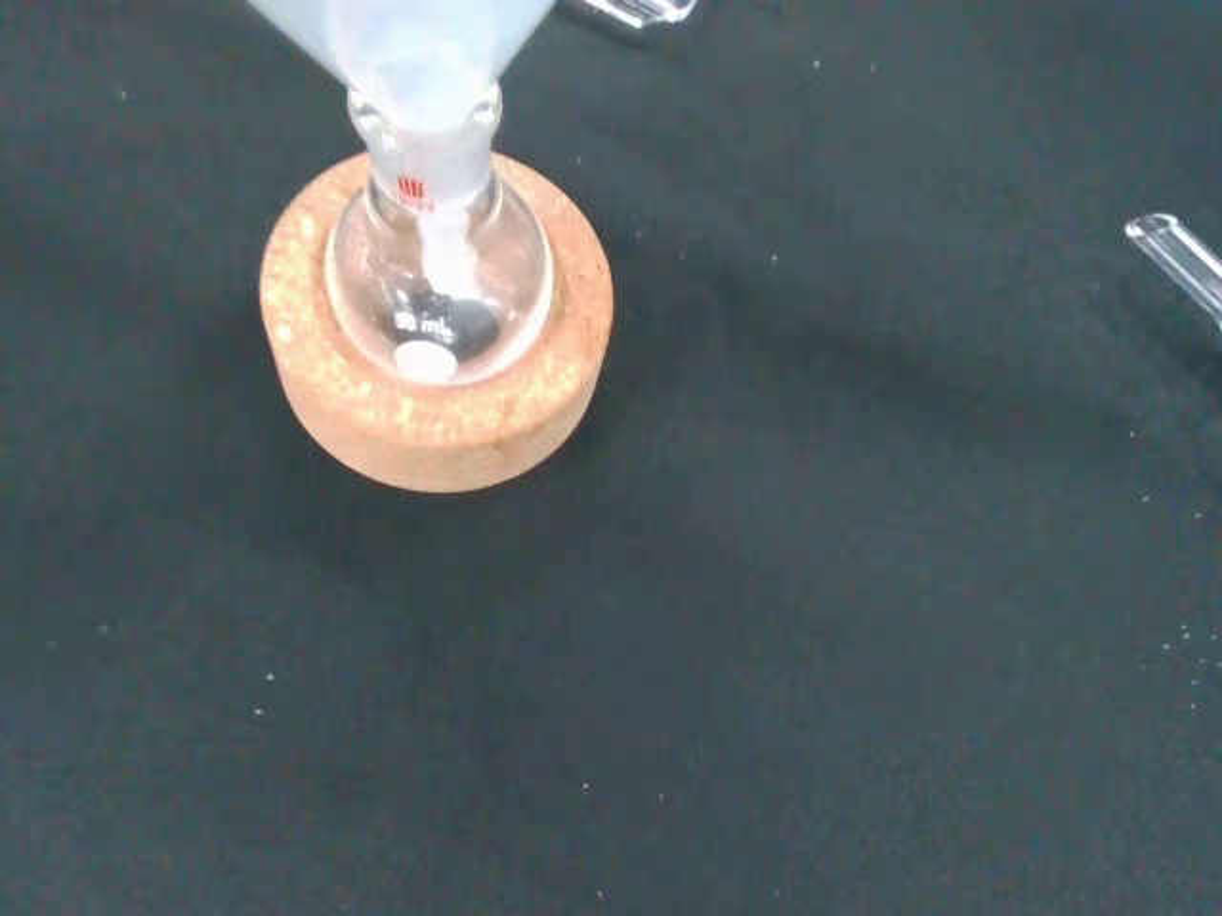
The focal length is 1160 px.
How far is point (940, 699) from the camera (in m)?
0.277
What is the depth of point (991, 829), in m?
0.267
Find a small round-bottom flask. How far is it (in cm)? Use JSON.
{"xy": [440, 256], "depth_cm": 23.7}
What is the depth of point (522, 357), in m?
0.260
